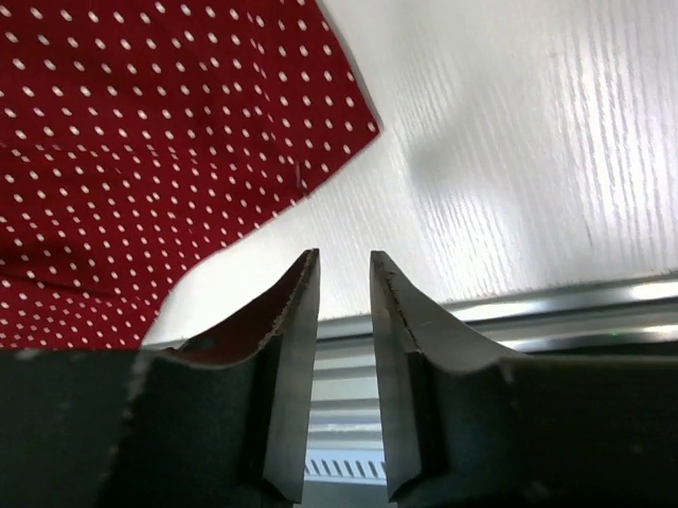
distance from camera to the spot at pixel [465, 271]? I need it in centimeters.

Approximately 25.8 centimeters

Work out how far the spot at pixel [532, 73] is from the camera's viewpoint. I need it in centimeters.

Approximately 21.5 centimeters

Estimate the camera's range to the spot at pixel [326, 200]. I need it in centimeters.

Approximately 27.5 centimeters

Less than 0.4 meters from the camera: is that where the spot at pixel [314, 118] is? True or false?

True

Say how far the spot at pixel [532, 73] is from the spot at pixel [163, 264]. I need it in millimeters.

Approximately 294 millimeters

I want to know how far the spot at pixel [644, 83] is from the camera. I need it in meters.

Approximately 0.200 meters

